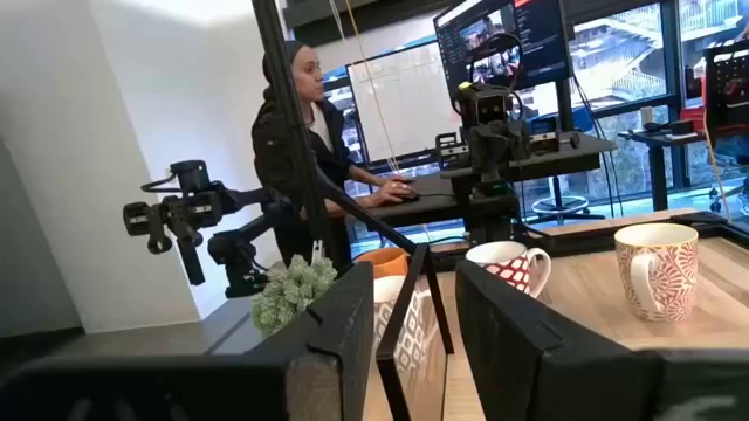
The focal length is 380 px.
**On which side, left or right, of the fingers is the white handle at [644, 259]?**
Right.

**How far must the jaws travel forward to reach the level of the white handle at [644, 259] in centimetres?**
29.9 cm.

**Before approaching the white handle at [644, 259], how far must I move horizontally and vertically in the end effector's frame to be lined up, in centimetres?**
29.7 cm to the right, 15.2 cm down.

